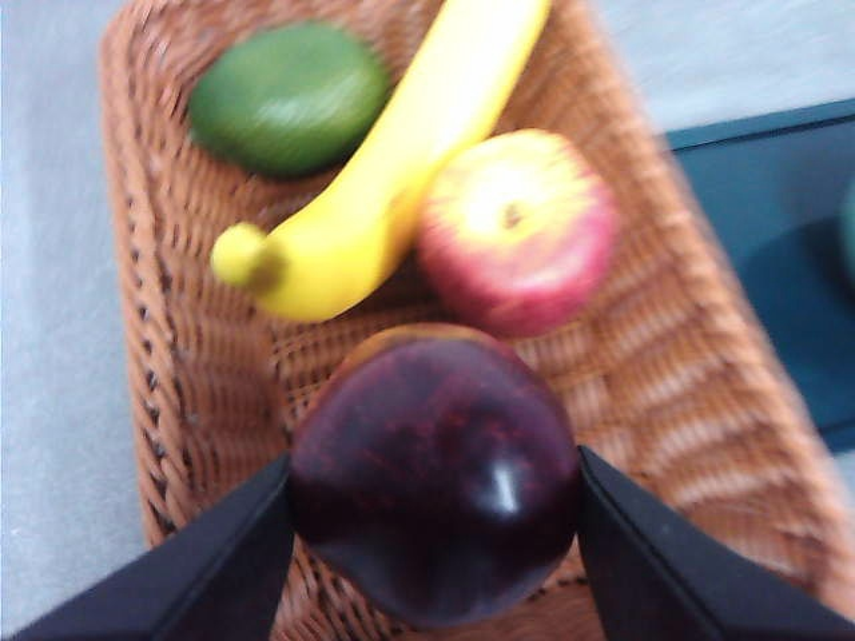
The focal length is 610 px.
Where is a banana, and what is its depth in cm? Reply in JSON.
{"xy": [389, 175], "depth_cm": 22.3}
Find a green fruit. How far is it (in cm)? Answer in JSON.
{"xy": [289, 98], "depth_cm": 23.1}
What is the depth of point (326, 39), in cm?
23.9
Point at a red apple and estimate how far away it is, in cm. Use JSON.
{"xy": [519, 230], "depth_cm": 19.5}
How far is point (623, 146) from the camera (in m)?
0.226
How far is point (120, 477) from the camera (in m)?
0.233
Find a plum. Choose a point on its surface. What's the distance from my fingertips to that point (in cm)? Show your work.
Where the fingertips would meet: at (442, 466), depth ≈ 12.3 cm
Plum: at (430, 473), depth ≈ 9.4 cm
Ahead = object depth − fingertip depth = 9.4 − 12.3 = -2.9 cm
Right of the fingertips ≈ -0.2 cm
Down from the fingertips ≈ -0.6 cm
Distance = √(ahead² + right² + down²) = √((-2.9)² + (-0.2)² + (-0.6)²) = 3.0 cm
